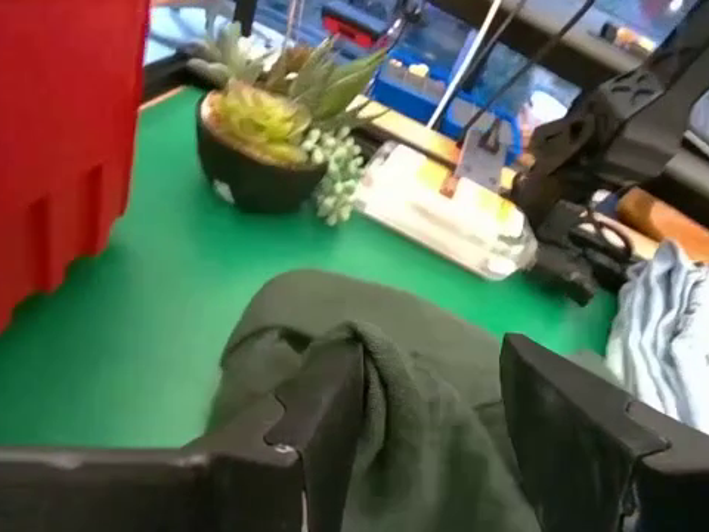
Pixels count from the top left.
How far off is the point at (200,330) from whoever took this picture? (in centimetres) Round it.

27 centimetres, roughly.

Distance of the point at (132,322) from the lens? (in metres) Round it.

The point at (132,322) sits about 0.25 metres away.

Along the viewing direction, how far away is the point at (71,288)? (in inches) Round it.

That's 10 inches.

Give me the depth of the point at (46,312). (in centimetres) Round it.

24 centimetres, roughly.

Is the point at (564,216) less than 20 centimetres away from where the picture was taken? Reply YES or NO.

NO

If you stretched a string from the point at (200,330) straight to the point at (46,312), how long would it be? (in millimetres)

It's about 73 millimetres.

